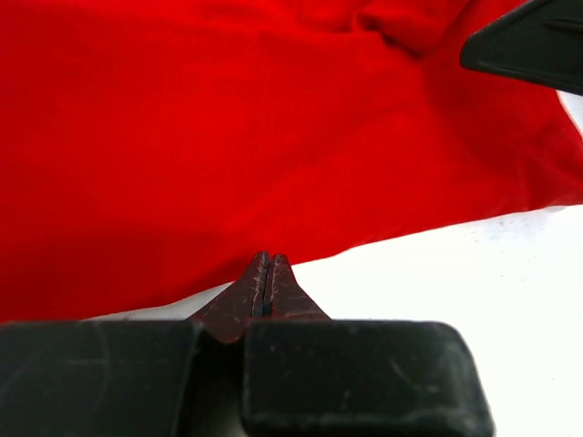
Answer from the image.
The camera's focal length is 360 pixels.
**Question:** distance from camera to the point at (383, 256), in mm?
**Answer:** The camera is 209 mm from the point at (383, 256).

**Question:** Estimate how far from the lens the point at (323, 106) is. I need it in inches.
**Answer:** Looks like 7.3 in.

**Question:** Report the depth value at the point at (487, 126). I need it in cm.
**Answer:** About 23.5 cm.

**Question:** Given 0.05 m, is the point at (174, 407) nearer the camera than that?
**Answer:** Yep.

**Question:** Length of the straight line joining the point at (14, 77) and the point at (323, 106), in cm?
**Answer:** Approximately 13.4 cm.

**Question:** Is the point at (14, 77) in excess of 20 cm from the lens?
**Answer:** Nope.

